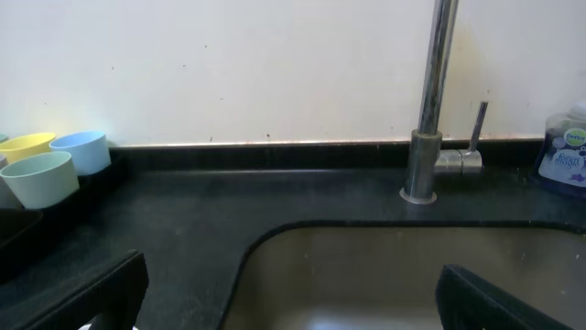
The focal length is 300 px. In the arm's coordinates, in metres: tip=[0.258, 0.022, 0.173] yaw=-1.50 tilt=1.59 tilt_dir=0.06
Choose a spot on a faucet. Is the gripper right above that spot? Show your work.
Faucet: at (430, 137)
Spot straight below the gripper: below the image
Error right in the image ≈ 0.163 m
Error up in the image ≈ 0.282 m
Image right, in the arm's axes = (cos(yaw), sin(yaw)) = (cos(-1.50), sin(-1.50)) = (0.071, -0.997)
Image up, in the arm's axes = (-sin(yaw), cos(yaw)) = (0.997, 0.071)
Move = error right · image right + error up · image up = 0.163 · (0.071, -0.997) + 0.282 · (0.997, 0.071) = (0.293, -0.142) m
Target = tip + move = (0.258, 0.022) + (0.293, -0.142) = (0.551, -0.120) m
Distance to move = √(0.293² + (-0.142)²) = 0.326 m
Lined up (within 0.02 m)? 0.326 ≥ 0.02, so no
